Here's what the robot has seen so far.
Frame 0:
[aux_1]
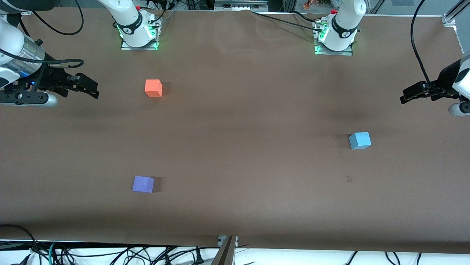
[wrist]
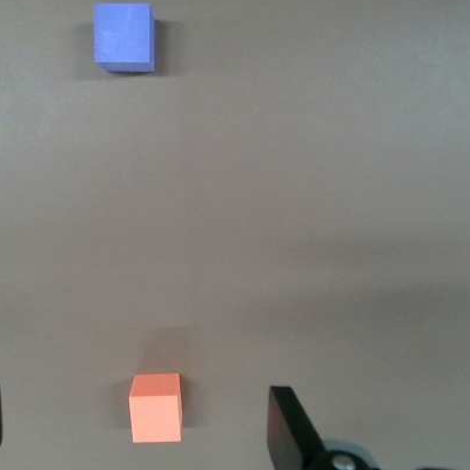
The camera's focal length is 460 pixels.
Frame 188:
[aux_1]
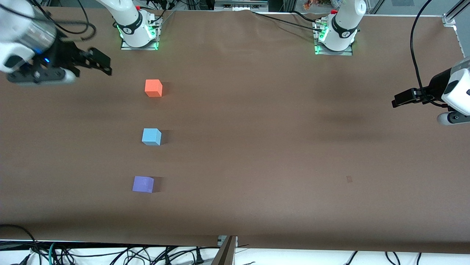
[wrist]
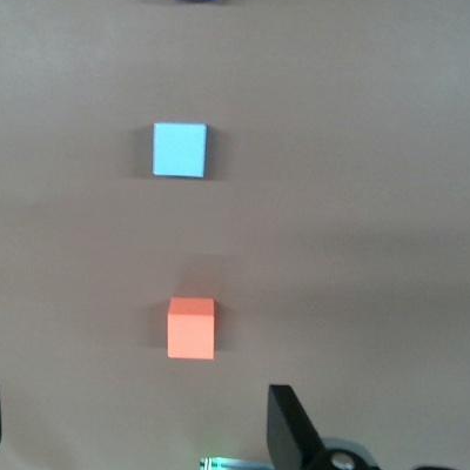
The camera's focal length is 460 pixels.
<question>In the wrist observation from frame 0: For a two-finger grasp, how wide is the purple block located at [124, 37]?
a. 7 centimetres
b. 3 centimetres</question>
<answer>a</answer>
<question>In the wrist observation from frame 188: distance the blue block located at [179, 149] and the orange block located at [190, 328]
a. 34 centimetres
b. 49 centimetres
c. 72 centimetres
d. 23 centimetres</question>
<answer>d</answer>
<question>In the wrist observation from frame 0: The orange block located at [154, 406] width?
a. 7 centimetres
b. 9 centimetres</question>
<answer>a</answer>
